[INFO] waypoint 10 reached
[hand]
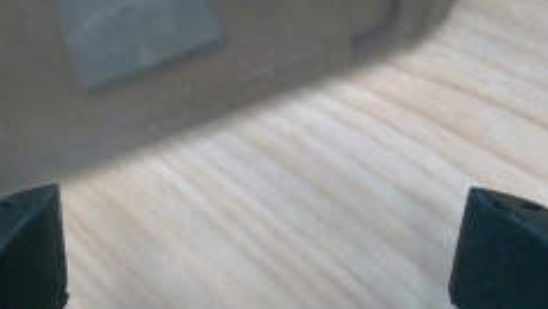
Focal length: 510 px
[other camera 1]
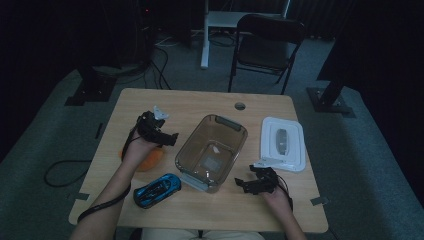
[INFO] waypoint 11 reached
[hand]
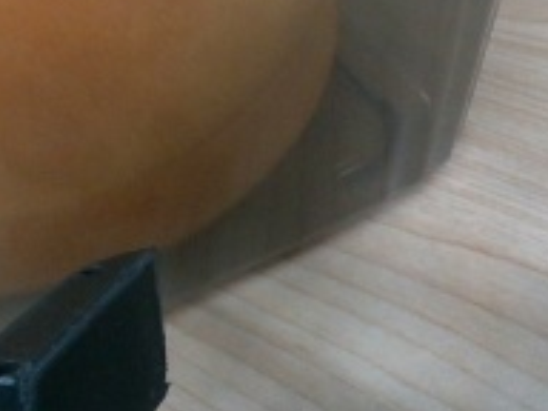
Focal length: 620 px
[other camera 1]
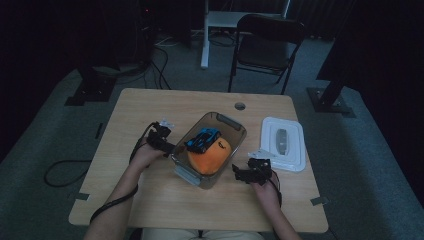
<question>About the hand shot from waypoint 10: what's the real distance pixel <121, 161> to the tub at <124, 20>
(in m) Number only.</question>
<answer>0.063</answer>
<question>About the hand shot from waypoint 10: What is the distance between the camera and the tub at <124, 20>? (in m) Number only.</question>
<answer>0.181</answer>
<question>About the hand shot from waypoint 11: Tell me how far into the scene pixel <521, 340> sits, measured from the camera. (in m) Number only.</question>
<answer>0.128</answer>
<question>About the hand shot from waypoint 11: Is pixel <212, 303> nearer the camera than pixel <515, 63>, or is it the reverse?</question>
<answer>pixel <212, 303></answer>
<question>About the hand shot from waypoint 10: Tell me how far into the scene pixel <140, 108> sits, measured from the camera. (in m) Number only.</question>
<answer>0.156</answer>
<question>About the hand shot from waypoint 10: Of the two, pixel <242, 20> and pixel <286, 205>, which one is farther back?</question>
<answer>pixel <242, 20></answer>
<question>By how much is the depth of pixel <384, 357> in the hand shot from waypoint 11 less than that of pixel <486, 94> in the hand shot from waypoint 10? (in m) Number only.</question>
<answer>0.021</answer>
